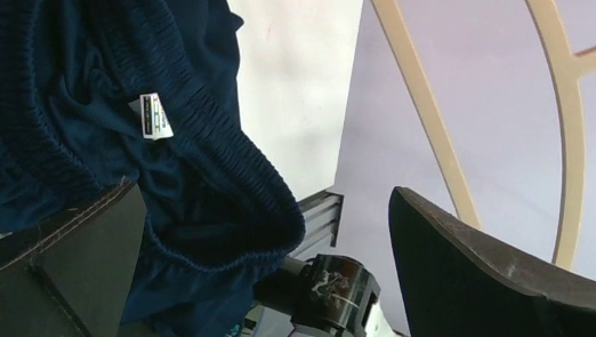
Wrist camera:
Can you tell how far point (231,194) is from the camera in centimeters?

about 38.5 centimetres

Please determine how far apart point (437,78) and point (520,74) are. (Unit: centimeters)

about 11.7 centimetres

Which is closer to where the photo was taken from, point (506,309) or point (437,78)?

point (506,309)

am i right that point (426,210) is further from camera than point (531,269)
Answer yes or no.

yes

What's the camera's distance to point (520,74) in centimeters?

about 73.0 centimetres

How far into the scene is point (9,161), counting from the camera in centimeters?

about 24.3 centimetres

